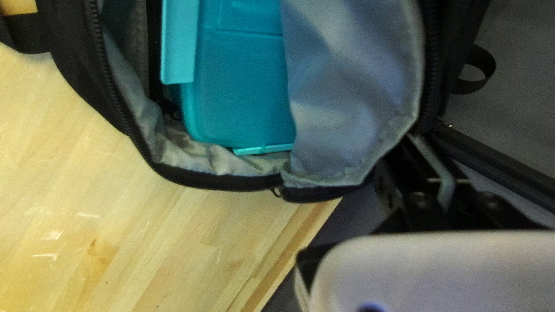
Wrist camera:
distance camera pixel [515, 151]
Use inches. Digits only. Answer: 20.9
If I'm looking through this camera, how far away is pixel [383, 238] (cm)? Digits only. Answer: 8.0
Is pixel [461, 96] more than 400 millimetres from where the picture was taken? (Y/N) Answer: Y
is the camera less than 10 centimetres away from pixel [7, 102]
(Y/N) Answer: N
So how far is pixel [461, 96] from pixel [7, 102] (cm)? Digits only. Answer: 62.3
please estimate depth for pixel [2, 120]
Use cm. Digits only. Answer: 24.7
